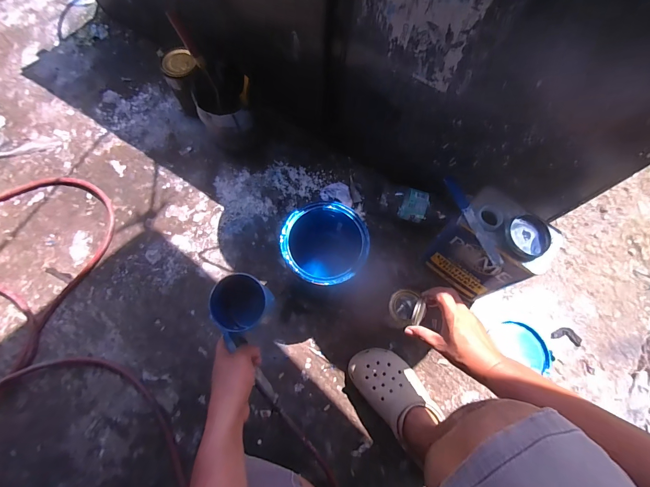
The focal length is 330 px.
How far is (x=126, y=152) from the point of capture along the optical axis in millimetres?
891

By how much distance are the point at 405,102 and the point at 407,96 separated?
0.016 m

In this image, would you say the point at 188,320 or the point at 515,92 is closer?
the point at 515,92

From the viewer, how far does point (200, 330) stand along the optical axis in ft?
2.432

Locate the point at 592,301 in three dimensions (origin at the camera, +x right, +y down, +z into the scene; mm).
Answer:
(664, 144, 807)

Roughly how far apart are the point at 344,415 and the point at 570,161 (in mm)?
644

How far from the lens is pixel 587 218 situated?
892 millimetres

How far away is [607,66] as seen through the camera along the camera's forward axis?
421 mm

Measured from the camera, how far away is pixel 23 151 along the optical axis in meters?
0.882

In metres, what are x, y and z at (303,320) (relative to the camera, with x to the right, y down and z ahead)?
(-0.050, 0.180, 0.764)

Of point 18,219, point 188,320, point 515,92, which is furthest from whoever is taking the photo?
point 18,219

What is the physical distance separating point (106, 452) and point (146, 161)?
0.688 meters

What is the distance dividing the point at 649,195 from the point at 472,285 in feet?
2.204

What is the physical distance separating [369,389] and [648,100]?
63.8 centimetres

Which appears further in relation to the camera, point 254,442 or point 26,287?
point 26,287

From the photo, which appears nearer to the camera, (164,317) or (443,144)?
(443,144)

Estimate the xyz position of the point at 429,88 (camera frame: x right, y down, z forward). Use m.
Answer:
(0.186, -0.277, 0.582)

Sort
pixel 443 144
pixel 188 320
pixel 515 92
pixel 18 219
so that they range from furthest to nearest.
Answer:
pixel 18 219
pixel 188 320
pixel 443 144
pixel 515 92

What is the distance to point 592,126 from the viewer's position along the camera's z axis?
0.475 metres

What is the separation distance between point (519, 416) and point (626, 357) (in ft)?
2.449

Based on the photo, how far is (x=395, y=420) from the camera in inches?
25.19

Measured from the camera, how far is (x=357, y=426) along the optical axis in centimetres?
69.9

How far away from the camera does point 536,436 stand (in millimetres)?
258
